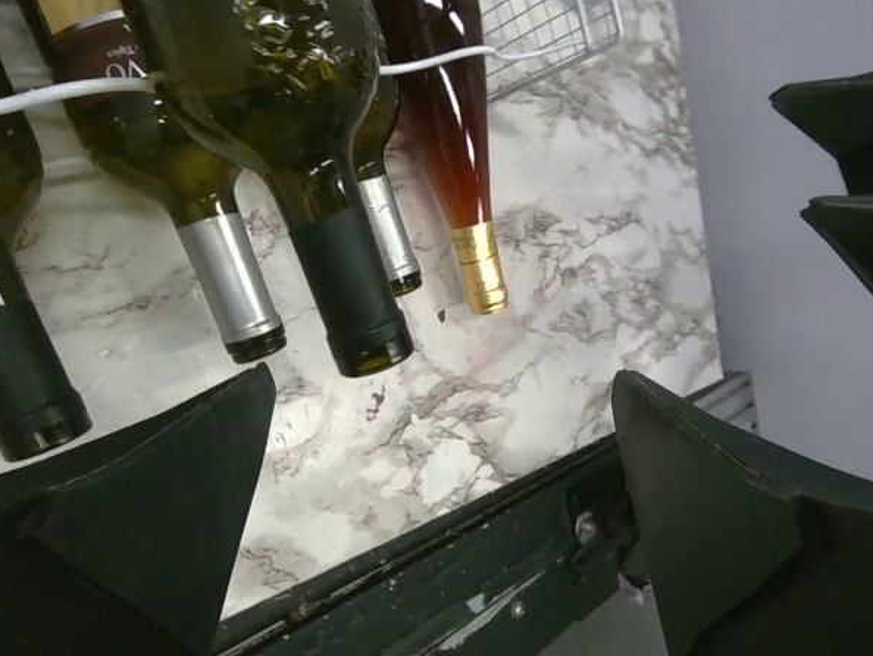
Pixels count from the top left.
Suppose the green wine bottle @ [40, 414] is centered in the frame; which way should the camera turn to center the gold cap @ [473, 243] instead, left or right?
Right

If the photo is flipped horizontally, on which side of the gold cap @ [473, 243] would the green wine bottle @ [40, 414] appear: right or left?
Right

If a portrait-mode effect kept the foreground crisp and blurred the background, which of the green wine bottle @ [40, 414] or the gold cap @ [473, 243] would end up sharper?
The green wine bottle

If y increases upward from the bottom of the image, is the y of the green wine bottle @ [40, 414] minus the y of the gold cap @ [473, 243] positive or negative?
Negative

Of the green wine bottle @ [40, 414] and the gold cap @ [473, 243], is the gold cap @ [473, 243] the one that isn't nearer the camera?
Yes

